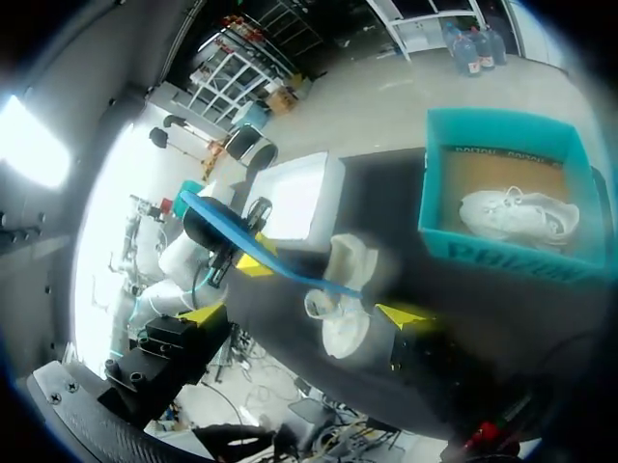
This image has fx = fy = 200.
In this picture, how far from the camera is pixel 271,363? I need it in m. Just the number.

1.505

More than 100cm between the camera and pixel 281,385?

Yes.

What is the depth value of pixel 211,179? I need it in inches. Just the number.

160.5

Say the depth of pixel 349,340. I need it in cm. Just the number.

38.8

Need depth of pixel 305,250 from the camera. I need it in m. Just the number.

0.626

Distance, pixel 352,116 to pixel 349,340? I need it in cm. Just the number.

211.2

